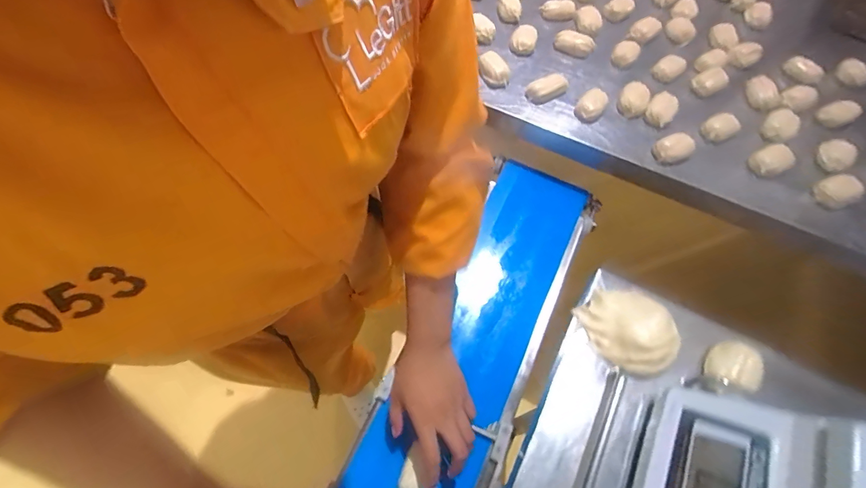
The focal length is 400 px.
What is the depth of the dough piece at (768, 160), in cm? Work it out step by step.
Endpoints: (751, 171), (791, 149)
Physical size ≈ 7.0 cm
Size in the image = √((791 - 751)² + (171 - 149)²) = 46 px
Distance from the camera = focal length × physical size / size in the image = 400 × 7.0 / 46 = 60.9 cm
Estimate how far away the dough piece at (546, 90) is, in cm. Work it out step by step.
Endpoints: (526, 98), (567, 79)
Physical size ≈ 7.5 cm
Size in the image = √((567 - 526)² + (98 - 79)²) = 45 px
Distance from the camera = focal length × physical size / size in the image = 400 × 7.5 / 45 = 66.7 cm
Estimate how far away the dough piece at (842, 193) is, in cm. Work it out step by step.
Endpoints: (815, 201), (861, 181)
Physical size ≈ 7.3 cm
Size in the image = √((861 - 815)² + (201 - 181)²) = 50 px
Distance from the camera = focal length × physical size / size in the image = 400 × 7.3 / 50 = 58.4 cm
